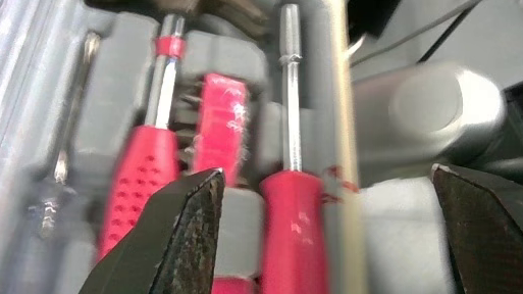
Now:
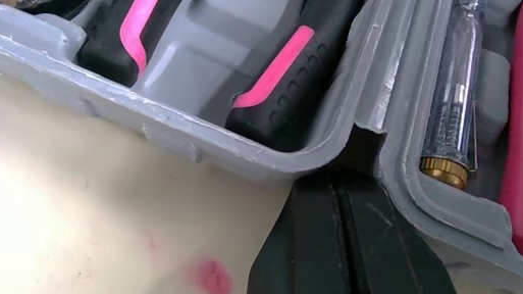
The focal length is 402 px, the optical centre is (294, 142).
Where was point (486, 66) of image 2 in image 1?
[65, 263]
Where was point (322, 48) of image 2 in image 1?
out of view
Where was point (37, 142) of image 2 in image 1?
out of view
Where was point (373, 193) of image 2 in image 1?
out of view
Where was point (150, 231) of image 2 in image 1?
out of view
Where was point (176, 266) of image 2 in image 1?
out of view
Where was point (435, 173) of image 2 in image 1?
out of view
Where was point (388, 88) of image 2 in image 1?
out of view
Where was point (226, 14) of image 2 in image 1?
out of view
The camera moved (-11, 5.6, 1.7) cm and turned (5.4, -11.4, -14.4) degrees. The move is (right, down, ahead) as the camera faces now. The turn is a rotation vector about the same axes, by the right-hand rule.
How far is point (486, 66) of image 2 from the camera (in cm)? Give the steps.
Match in image 1: (65, 263)
Lens distortion: small
With the camera's turn undone = (65, 263) rotated by (-5.4, 11.4, 14.4) degrees = (131, 244)
Disparity in x = 131 - 486 = -355 px
Pixels from centre = 131 - 294 = -163 px
Depth = (focal length * move right - pixels from centre * move ahead) / disparity = (402 * (-11) - (-163) * 1.7) / (-355) = (-4422 - (-277.1)) / (-355) = -4144.9 / (-355) = 11.7 cm
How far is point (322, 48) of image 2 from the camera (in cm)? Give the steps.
Match in image 1: out of view, so can't triangulate
Depth ≈ 9.4 cm
